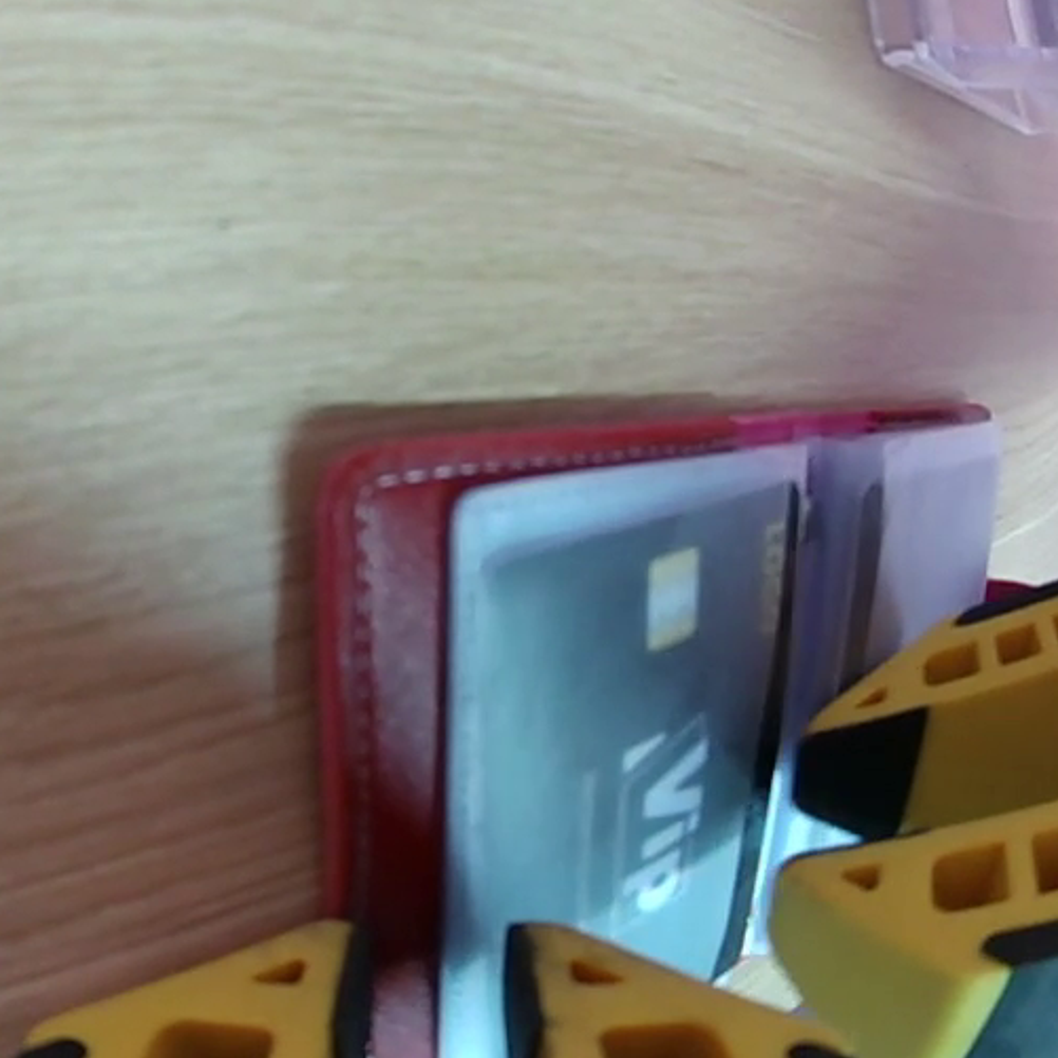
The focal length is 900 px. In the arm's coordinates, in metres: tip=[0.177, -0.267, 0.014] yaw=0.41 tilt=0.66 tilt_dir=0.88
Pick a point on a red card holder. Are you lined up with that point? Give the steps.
Red card holder: pixel (385, 503)
Spot straight below the gripper: (435, 952)
Gap right in the picture ≈ -0.004 m
Gap up in the picture ≈ 0.051 m
Picture right, in the arm's axes = (cos(yaw), sin(yaw)) = (cos(0.41), sin(0.41)) = (0.917, 0.399)
Picture up, in the arm's axes = (-sin(yaw), cos(yaw)) = (-0.399, 0.917)
Move = gap right × picture right + gap up × picture up = -0.004 × (0.917, 0.399) + 0.051 × (-0.399, 0.917) = (-0.024, 0.045) m
Target = tip + move = (0.177, -0.267) + (-0.024, 0.045) = (0.153, -0.222) m
Length of the move = √((-0.024)² + 0.045²) = 0.051 m
Lined up (within 0.02 m)? 0.051 ≥ 0.02, so no
